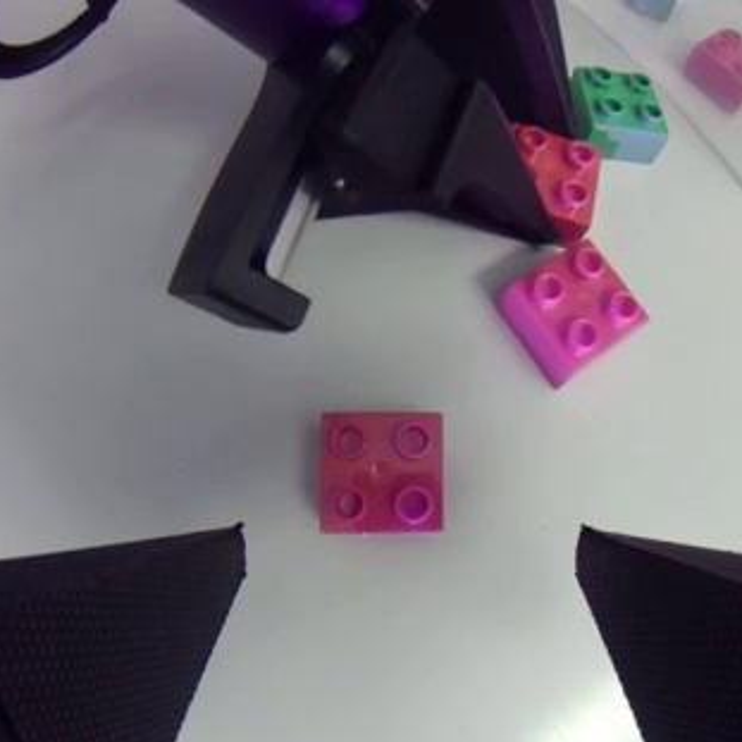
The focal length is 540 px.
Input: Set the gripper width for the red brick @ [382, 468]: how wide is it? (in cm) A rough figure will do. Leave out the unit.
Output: 3
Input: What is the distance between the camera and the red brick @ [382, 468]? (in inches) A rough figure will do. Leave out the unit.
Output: 5
